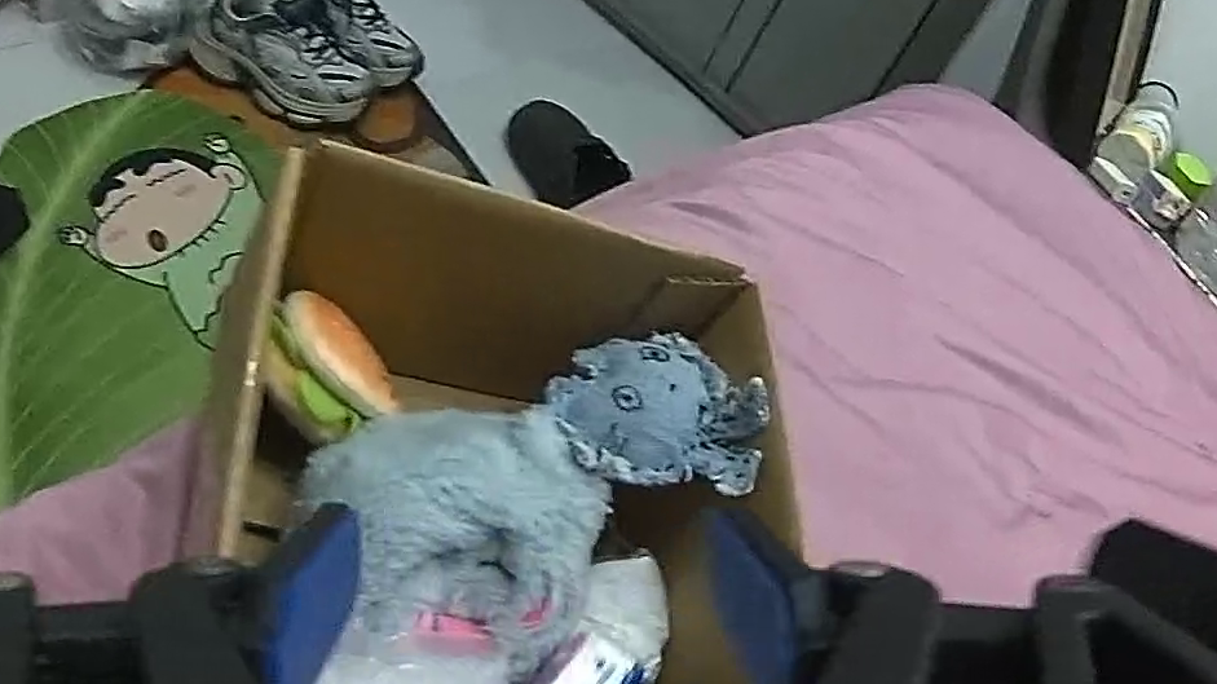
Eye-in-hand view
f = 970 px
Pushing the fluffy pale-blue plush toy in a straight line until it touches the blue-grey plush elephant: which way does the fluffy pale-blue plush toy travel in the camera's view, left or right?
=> right
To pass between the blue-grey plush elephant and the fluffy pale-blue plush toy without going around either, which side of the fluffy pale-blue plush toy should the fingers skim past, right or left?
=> right
